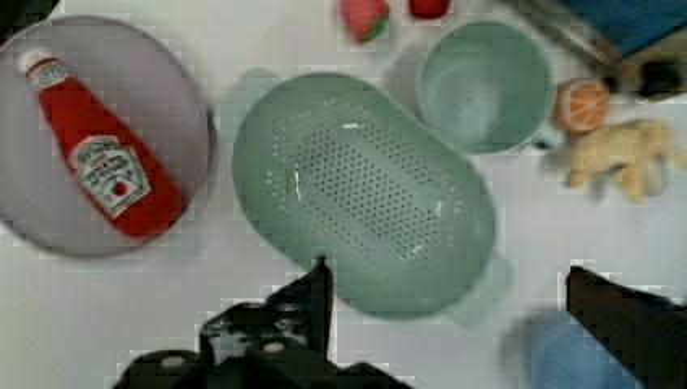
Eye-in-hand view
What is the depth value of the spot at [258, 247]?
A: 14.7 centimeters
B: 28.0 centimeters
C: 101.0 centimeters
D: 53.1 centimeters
D
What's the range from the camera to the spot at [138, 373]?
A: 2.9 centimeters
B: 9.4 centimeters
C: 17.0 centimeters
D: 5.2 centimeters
B
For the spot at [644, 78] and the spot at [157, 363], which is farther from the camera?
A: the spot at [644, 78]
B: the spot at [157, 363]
A
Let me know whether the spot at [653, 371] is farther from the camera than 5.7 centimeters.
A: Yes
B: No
A
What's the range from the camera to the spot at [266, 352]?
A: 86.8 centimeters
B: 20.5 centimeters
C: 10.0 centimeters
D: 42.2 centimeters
C
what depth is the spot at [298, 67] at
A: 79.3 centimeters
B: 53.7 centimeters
B
